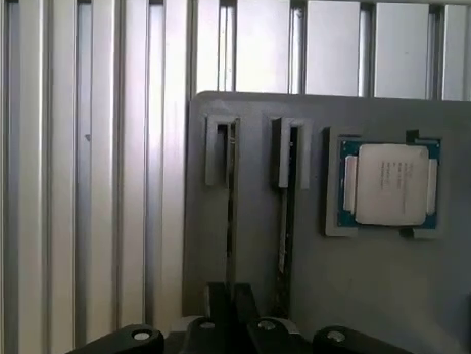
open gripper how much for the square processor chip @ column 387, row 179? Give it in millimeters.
50 millimeters

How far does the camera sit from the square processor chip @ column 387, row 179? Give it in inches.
8.1 inches

